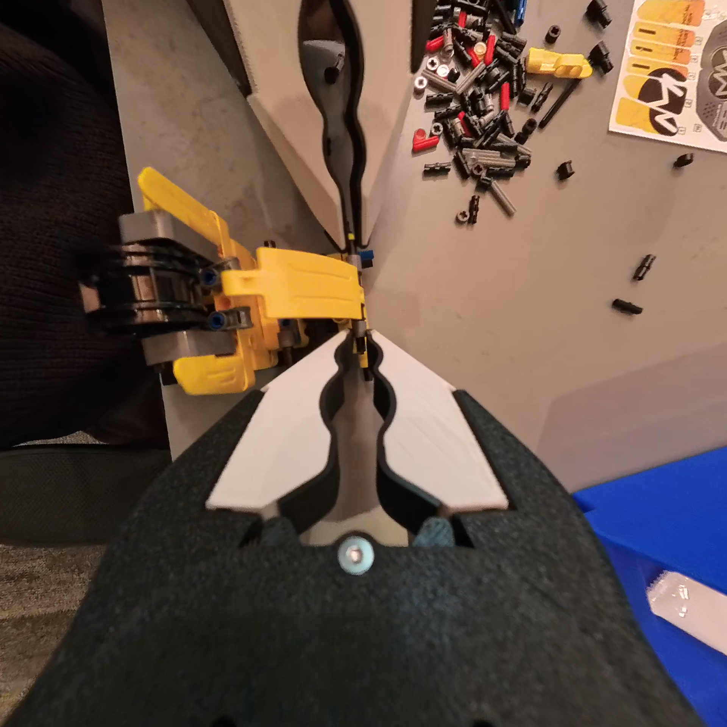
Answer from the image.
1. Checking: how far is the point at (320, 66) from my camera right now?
191 millimeters, roughly.
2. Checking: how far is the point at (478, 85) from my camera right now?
190 millimeters, roughly.
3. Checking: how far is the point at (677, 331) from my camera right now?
196 millimeters, roughly.
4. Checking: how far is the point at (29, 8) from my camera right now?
201 millimeters, roughly.
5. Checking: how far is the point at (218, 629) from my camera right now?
44 millimeters, roughly.
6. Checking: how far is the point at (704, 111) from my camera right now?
191 millimeters, roughly.
